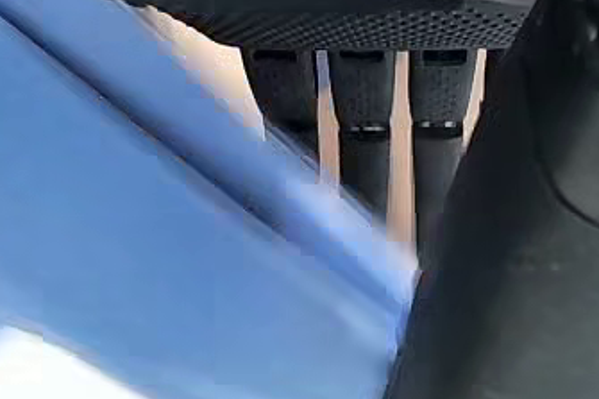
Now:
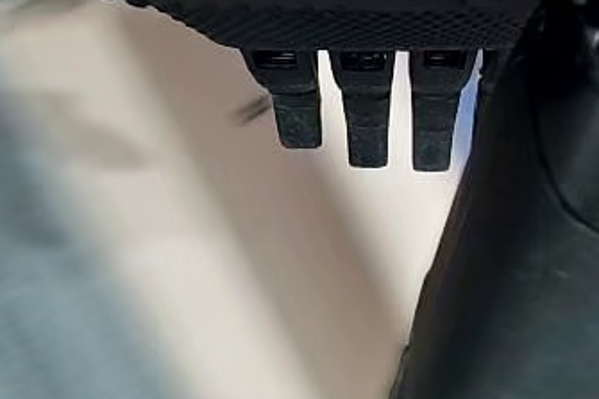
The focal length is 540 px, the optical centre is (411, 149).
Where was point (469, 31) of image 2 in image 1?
on the gripper
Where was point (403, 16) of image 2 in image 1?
on the gripper
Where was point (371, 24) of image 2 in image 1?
on the gripper
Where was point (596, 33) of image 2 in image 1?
on the gripper
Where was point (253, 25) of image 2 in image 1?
on the gripper
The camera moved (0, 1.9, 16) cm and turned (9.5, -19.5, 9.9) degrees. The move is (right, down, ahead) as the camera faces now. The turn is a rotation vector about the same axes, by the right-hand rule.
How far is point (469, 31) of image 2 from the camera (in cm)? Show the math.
Same point in image 1: it moves with the camera, so can't triangulate
Depth ≈ 8.8 cm
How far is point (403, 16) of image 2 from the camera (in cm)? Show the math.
Same point in image 1: it moves with the camera, so can't triangulate
Depth ≈ 8.5 cm
